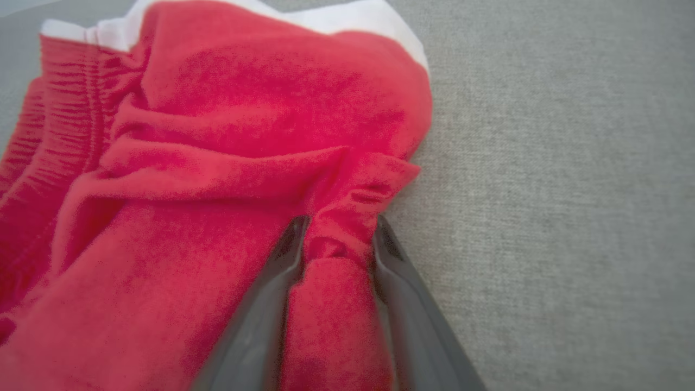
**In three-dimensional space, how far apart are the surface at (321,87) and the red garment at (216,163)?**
4.6 centimetres

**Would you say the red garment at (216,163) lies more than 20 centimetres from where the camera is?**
Nope

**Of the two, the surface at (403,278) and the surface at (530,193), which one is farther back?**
The surface at (530,193)

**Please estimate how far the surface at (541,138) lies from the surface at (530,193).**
2.7 centimetres

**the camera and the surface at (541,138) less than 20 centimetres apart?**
Yep

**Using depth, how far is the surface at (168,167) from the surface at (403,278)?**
9.2 centimetres

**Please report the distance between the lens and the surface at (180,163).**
9.6 centimetres

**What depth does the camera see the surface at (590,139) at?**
10.4 centimetres

